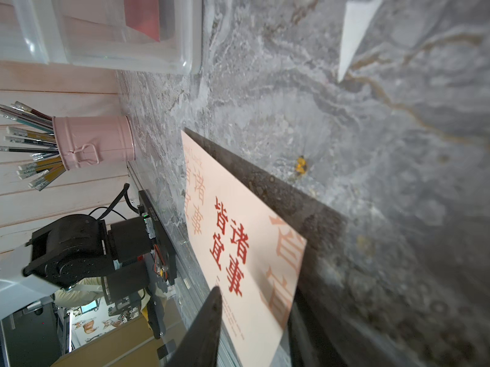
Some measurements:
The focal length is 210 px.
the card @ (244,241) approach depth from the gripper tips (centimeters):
2
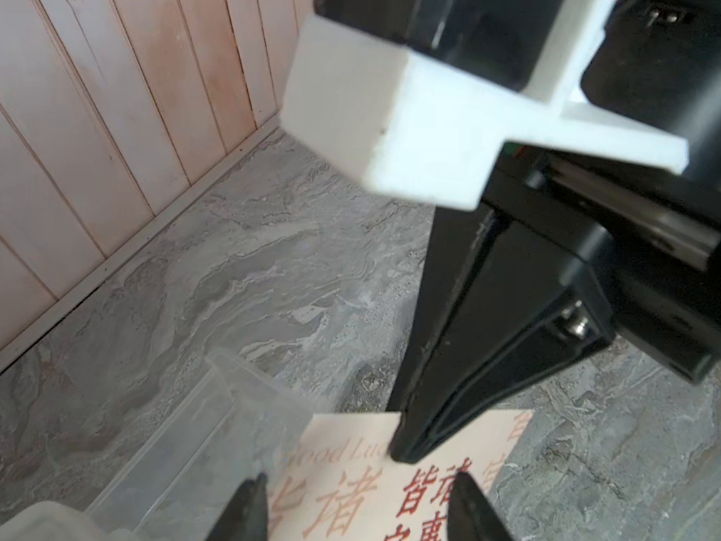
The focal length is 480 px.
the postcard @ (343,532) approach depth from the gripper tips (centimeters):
2
